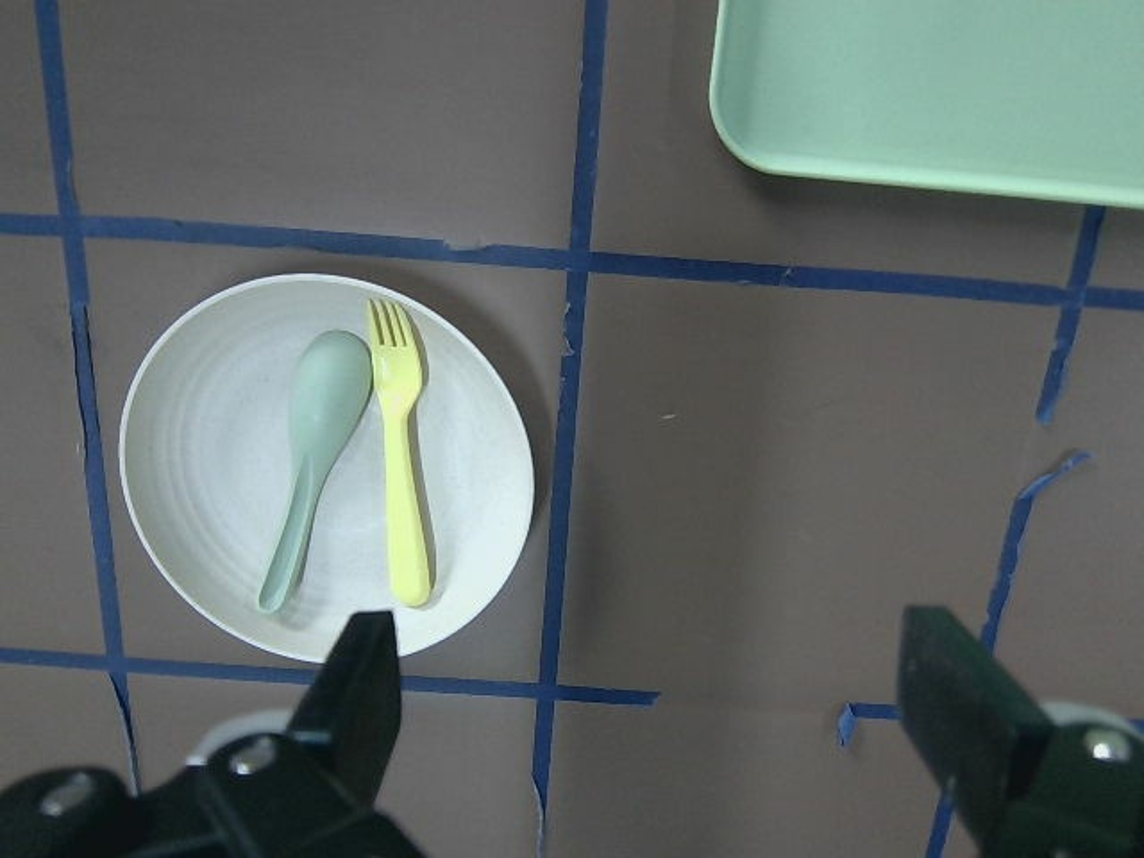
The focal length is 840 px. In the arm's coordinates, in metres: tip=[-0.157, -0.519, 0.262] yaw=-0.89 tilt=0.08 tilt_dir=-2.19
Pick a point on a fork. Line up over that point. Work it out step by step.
Fork: pixel (399, 383)
Where the gripper would land: (610, 359)
Gap right in the image ≈ -0.103 m
Gap up in the image ≈ -0.008 m
Image right, in the arm's axes = (cos(yaw), sin(yaw)) = (cos(-0.89), sin(-0.89)) = (0.629, -0.777)
Image up, in the arm's axes = (-sin(yaw), cos(yaw)) = (0.777, 0.629)
Move = gap right × image right + gap up × image up = -0.103 × (0.629, -0.777) + (-0.008) × (0.777, 0.629) = (-0.071, 0.075) m
Target = tip + move = (-0.157, -0.519) + (-0.071, 0.075) = (-0.228, -0.444) m
Distance to move = √((-0.071)² + 0.075²) = 0.103 m
Lined up already (within 0.02 m)? 0.103 ≥ 0.02, so no
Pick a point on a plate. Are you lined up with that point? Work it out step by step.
Plate: pixel (204, 445)
Where the gripper would land: (610, 359)
Gap right in the image ≈ -0.202 m
Gap up in the image ≈ -0.038 m
Image right, in the arm's axes = (cos(yaw), sin(yaw)) = (cos(-0.89), sin(-0.89)) = (0.629, -0.777)
Image up, in the arm's axes = (-sin(yaw), cos(yaw)) = (0.777, 0.629)
Move = gap right × image right + gap up × image up = -0.202 × (0.629, -0.777) + (-0.038) × (0.777, 0.629) = (-0.157, 0.133) m
Target = tip + move = (-0.157, -0.519) + (-0.157, 0.133) = (-0.314, -0.386) m
Distance to move = √((-0.157)² + 0.133²) = 0.206 m
Lined up (within 0.02 m)? 0.206 ≥ 0.02, so no
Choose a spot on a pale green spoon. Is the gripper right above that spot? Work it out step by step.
Pale green spoon: pixel (335, 374)
Where the gripper would land: (610, 359)
Gap right in the image ≈ -0.132 m
Gap up in the image ≈ -0.002 m
Image right, in the arm's axes = (cos(yaw), sin(yaw)) = (cos(-0.89), sin(-0.89)) = (0.629, -0.777)
Image up, in the arm's axes = (-sin(yaw), cos(yaw)) = (0.777, 0.629)
Move = gap right × image right + gap up × image up = -0.132 × (0.629, -0.777) + (-0.002) × (0.777, 0.629) = (-0.085, 0.101) m
Target = tip + move = (-0.157, -0.519) + (-0.085, 0.101) = (-0.242, -0.418) m
Distance to move = √((-0.085)² + 0.101²) = 0.132 m
Lined up (within 0.02 m)? 0.132 ≥ 0.02, so no
